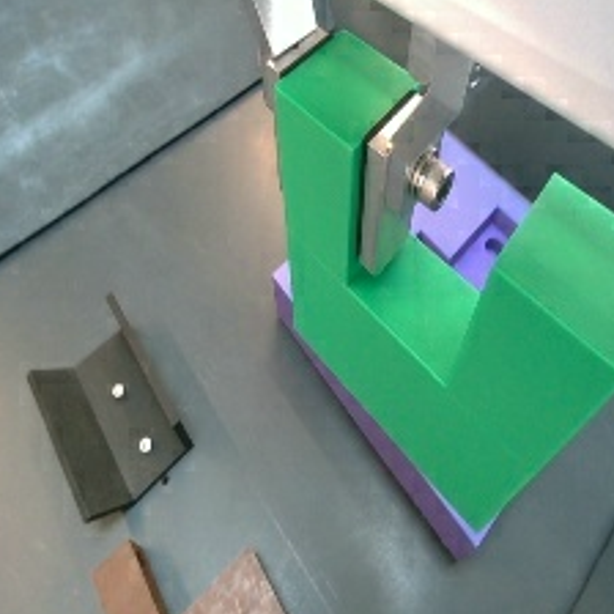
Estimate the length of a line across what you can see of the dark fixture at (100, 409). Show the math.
Real size ≈ 9.3 cm
Endpoints: (50, 435), (158, 381)
Apparent size = √((158 − 50)² + (435 − 381)²) = 121 px
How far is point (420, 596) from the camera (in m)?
0.328
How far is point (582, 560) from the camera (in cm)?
33.8
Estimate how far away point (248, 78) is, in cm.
57.1
